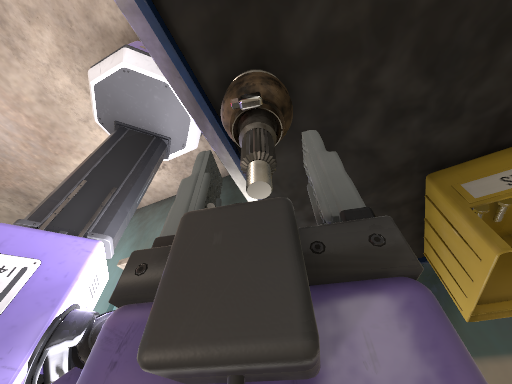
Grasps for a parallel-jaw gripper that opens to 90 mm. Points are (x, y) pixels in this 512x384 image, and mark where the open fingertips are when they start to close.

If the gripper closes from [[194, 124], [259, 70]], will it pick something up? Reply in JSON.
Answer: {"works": false, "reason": "misses"}

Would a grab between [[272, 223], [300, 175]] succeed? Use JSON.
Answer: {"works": false, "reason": "misses"}

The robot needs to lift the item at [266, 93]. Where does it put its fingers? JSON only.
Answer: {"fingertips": [[224, 152], [291, 149]]}

